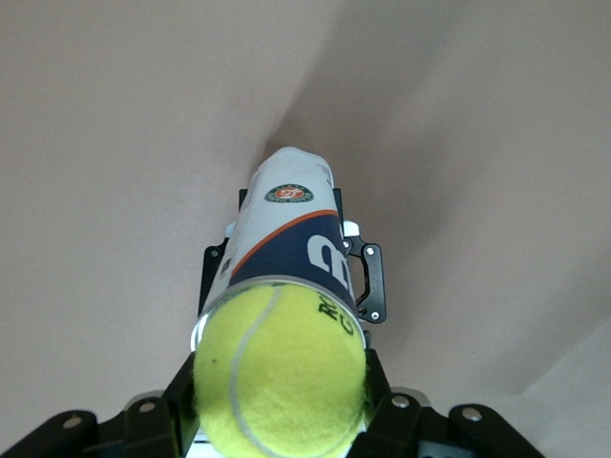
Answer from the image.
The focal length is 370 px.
> Could you check which is nearer to the camera, the yellow tennis ball at pixel (280,373) or pixel (83,375)?
the yellow tennis ball at pixel (280,373)
> How far is pixel (201,383) from where the picture was taken? Roughly is fine.
12 cm
> Which is closer to the camera if you compare pixel (517,422) and pixel (94,335)?
pixel (94,335)
> In this image, which is closer: pixel (279,343) or pixel (555,309)?
pixel (279,343)
> Give the 3D distance separating the yellow tennis ball at pixel (280,373) and pixel (555,309). Roughly is fine.
44 cm
> What's the distance from my viewpoint to pixel (113,285)? Roughly is fine.
41 cm
> What distance separates pixel (517,422) from pixel (94,335)? Roughly is fine.
62 cm
